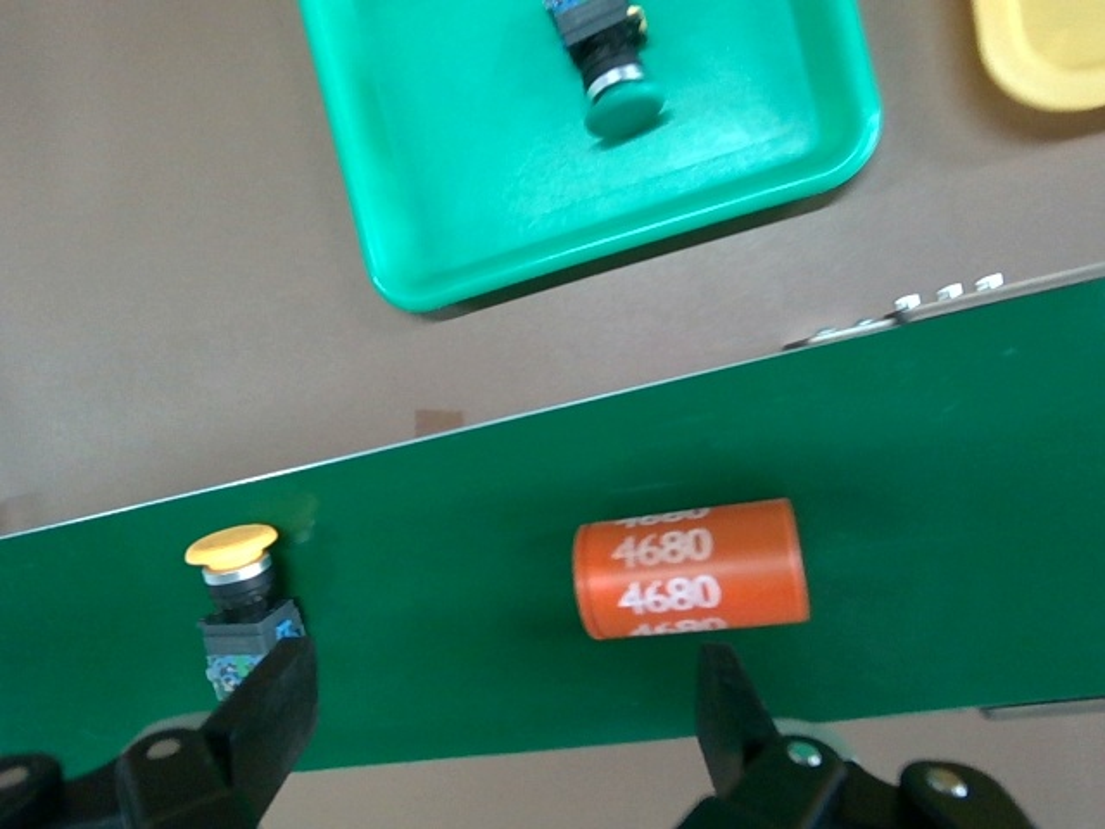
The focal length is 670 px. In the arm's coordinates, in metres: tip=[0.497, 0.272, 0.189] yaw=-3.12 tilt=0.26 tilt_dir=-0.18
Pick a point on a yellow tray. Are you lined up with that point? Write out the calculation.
Yellow tray: pixel (1041, 47)
Spot straight below the gripper: (580, 571)
Gap right in the image ≈ 0.181 m
Gap up in the image ≈ 0.209 m
Image right, in the arm's axes = (cos(yaw), sin(yaw)) = (cos(-3.12), sin(-3.12)) = (-1.000, -0.022)
Image up, in the arm's axes = (-sin(yaw), cos(yaw)) = (0.022, -1.000)
Move = gap right * image right + gap up * image up = 0.181 * (-1.000, -0.022) + 0.209 * (0.022, -1.000) = (-0.176, -0.213) m
Target = tip + move = (0.497, 0.272) + (-0.176, -0.213) = (0.321, 0.059) m
Length of the move = sqrt((-0.176)^2 + (-0.213)^2) = 0.276 m
Lined up (within 0.02 m)? 0.276 >= 0.02, so no
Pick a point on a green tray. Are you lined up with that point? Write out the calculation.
Green tray: pixel (486, 190)
Spot straight below the gripper: (580, 571)
Gap right in the image ≈ -0.074 m
Gap up in the image ≈ 0.168 m
Image right, in the arm's axes = (cos(yaw), sin(yaw)) = (cos(-3.12), sin(-3.12)) = (-1.000, -0.022)
Image up, in the arm's axes = (-sin(yaw), cos(yaw)) = (0.022, -1.000)
Move = gap right * image right + gap up * image up = -0.074 * (-1.000, -0.022) + 0.168 * (0.022, -1.000) = (0.078, -0.166) m
Target = tip + move = (0.497, 0.272) + (0.078, -0.166) = (0.575, 0.106) m
Length of the move = sqrt(0.078^2 + (-0.166)^2) = 0.183 m
Lined up (within 0.02 m)? 0.183 >= 0.02, so no
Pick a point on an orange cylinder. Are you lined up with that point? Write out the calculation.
Orange cylinder: pixel (712, 569)
Spot straight below the gripper: (580, 571)
Gap right in the image ≈ 0.046 m
Gap up in the image ≈ 0.004 m
Image right, in the arm's axes = (cos(yaw), sin(yaw)) = (cos(-3.12), sin(-3.12)) = (-1.000, -0.022)
Image up, in the arm's axes = (-sin(yaw), cos(yaw)) = (0.022, -1.000)
Move = gap right * image right + gap up * image up = 0.046 * (-1.000, -0.022) + 0.004 * (0.022, -1.000) = (-0.046, -0.005) m
Target = tip + move = (0.497, 0.272) + (-0.046, -0.005) = (0.451, 0.267) m
Length of the move = sqrt((-0.046)^2 + (-0.005)^2) = 0.046 m
Lined up (within 0.02 m)? 0.046 >= 0.02, so no
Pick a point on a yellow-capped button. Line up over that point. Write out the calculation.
Yellow-capped button: pixel (225, 551)
Spot straight below the gripper: (580, 571)
Gap right in the image ≈ -0.169 m
Gap up in the image ≈ -0.008 m, ignoring height (the point only appears above the landing spot because of the viewpoint)
Image right, in the arm's axes = (cos(yaw), sin(yaw)) = (cos(-3.12), sin(-3.12)) = (-1.000, -0.022)
Image up, in the arm's axes = (-sin(yaw), cos(yaw)) = (0.022, -1.000)
Move = gap right * image right + gap up * image up = -0.169 * (-1.000, -0.022) + (-0.008) * (0.022, -1.000) = (0.169, 0.012) m
Target = tip + move = (0.497, 0.272) + (0.169, 0.012) = (0.666, 0.284) m
Length of the move = sqrt(0.169^2 + 0.012^2) = 0.169 m
Lined up before moving (within 0.02 m)? 0.169 >= 0.02, so no
